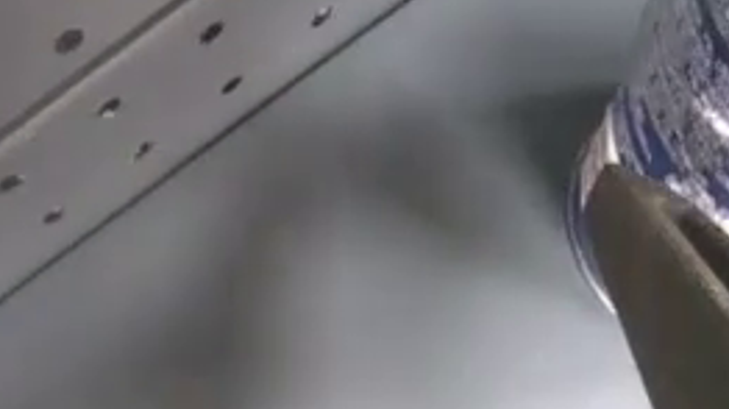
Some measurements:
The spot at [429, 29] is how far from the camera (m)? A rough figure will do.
I'd say 0.23 m.
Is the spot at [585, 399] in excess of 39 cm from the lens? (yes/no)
no
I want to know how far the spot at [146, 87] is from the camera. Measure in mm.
Close to 186 mm.
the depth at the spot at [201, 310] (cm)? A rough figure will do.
Depth: 21 cm.
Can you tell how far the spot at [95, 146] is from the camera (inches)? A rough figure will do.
Approximately 7 in.
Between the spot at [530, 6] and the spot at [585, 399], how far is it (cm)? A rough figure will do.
Roughly 9 cm.
